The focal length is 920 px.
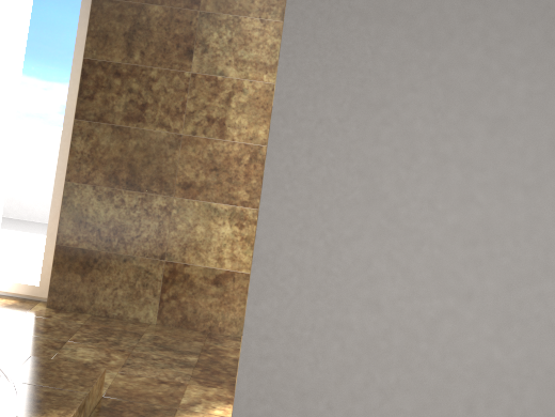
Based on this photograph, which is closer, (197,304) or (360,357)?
(360,357)

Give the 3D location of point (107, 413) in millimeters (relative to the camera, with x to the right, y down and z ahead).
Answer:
(-709, 822, 4101)

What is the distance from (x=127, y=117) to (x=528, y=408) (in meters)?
4.07

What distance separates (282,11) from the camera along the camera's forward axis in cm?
520

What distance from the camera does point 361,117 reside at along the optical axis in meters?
1.47

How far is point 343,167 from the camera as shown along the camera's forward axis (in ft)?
4.85

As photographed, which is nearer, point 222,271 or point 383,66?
point 383,66

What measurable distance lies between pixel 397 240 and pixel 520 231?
0.62 ft

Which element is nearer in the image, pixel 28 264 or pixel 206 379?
pixel 206 379

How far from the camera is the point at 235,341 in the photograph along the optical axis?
17.6 ft

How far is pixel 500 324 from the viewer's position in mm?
1501

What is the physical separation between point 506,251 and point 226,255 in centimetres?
397

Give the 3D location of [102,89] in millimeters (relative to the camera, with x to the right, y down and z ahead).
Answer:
(-1008, -675, 5297)

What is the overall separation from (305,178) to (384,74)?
0.67ft

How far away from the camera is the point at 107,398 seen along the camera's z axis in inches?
168

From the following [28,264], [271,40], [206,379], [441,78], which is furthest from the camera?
[28,264]

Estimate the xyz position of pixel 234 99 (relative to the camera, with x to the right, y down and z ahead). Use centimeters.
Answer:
(-25, -61, 528)

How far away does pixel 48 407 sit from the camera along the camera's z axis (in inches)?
147

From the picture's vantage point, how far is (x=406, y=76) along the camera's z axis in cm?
145

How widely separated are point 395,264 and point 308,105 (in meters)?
0.28

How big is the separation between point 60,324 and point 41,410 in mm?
1541

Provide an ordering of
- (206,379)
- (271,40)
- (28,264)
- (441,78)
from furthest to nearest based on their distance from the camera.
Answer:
(28,264)
(271,40)
(206,379)
(441,78)

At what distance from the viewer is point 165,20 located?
5229 millimetres
